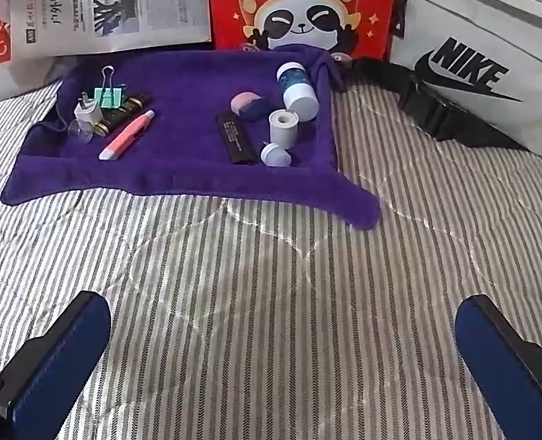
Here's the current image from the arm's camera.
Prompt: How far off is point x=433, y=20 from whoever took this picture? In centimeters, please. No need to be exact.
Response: Measured from the camera, point x=433, y=20 is 40 centimeters away.

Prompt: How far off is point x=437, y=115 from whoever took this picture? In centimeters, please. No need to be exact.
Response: Measured from the camera, point x=437, y=115 is 41 centimeters away.

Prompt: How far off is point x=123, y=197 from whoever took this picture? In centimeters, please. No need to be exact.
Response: Measured from the camera, point x=123, y=197 is 39 centimeters away.

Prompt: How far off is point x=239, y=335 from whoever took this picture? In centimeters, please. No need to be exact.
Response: Measured from the camera, point x=239, y=335 is 30 centimeters away.

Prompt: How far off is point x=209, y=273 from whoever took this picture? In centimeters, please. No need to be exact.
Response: Measured from the camera, point x=209, y=273 is 33 centimeters away.

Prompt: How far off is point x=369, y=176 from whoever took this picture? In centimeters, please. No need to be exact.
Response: Measured from the camera, point x=369, y=176 is 39 centimeters away.

